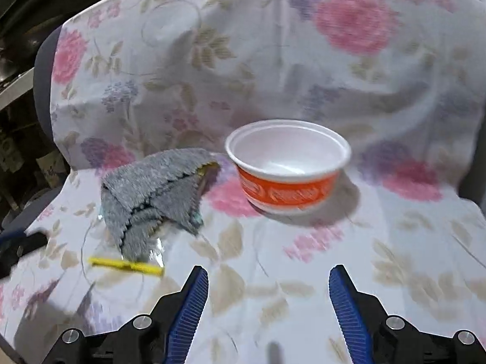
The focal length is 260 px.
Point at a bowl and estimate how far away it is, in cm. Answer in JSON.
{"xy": [288, 162], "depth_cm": 36.4}
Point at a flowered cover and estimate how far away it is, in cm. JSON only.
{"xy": [374, 47], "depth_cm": 26.1}
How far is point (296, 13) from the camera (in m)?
0.260
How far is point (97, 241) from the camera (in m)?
0.287
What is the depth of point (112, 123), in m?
0.356
